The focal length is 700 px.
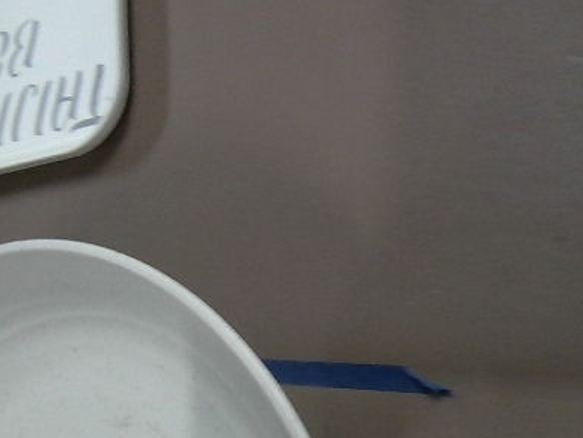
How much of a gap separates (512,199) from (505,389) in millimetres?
69

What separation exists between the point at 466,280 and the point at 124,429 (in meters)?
0.134

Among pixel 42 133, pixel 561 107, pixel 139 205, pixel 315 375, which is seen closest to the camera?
pixel 561 107

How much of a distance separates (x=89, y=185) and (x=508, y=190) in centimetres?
20.2

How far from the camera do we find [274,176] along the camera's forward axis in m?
0.304

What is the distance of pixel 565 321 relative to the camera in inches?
9.50

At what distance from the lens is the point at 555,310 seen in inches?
9.59

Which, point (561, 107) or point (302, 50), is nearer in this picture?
point (561, 107)

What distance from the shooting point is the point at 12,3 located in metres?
0.389

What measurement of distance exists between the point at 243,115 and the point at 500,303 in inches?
5.52

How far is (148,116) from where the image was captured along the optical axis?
340mm

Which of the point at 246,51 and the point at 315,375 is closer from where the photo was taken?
the point at 315,375

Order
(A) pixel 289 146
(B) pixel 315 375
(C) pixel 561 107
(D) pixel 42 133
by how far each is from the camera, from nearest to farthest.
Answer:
1. (C) pixel 561 107
2. (B) pixel 315 375
3. (A) pixel 289 146
4. (D) pixel 42 133

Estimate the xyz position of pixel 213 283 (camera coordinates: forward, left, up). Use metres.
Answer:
(0.305, 0.034, -0.028)

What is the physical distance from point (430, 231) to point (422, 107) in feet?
0.163

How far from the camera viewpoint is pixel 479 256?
0.849 ft

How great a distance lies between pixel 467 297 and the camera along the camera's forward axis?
25.8cm

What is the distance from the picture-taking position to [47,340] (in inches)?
8.62

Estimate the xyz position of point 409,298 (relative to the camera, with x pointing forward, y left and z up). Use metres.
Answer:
(0.269, -0.046, -0.031)

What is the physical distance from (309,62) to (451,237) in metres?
0.100

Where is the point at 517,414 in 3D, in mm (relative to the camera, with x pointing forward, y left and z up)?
(243, -80, -70)

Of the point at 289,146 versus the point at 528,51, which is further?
the point at 289,146

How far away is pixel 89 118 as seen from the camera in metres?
0.346
